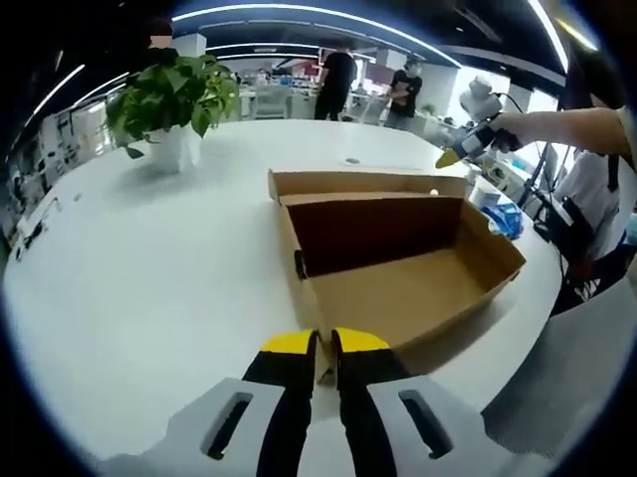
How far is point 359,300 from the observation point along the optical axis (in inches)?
9.08

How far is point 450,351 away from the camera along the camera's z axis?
0.612 feet

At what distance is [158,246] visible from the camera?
24.4 centimetres

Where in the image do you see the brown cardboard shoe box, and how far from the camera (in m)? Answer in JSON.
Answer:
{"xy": [398, 268], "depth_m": 0.274}

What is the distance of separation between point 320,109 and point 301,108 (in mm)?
327

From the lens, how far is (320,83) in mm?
2203

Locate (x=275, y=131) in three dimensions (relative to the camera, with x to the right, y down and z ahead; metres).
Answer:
(-0.198, -0.410, 0.730)

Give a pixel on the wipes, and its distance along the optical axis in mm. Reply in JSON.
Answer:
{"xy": [504, 217], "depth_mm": 383}

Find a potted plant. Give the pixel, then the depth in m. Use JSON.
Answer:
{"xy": [171, 99], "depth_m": 0.266}

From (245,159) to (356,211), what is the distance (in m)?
0.396

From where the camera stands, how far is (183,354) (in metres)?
0.150

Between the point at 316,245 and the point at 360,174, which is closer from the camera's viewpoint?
the point at 316,245

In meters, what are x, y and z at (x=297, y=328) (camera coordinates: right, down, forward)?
(-0.029, 0.093, 0.199)

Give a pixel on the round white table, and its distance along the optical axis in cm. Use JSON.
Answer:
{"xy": [150, 278], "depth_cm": 20.3}

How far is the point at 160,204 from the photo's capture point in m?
0.318

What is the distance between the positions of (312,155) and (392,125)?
2293mm

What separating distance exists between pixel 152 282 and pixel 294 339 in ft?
0.762

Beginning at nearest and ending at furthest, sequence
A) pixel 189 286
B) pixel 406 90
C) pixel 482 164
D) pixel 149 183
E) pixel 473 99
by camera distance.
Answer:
pixel 189 286, pixel 473 99, pixel 149 183, pixel 406 90, pixel 482 164

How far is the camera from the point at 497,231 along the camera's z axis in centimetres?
23.9

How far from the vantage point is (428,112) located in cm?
382.1

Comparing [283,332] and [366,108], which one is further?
[366,108]
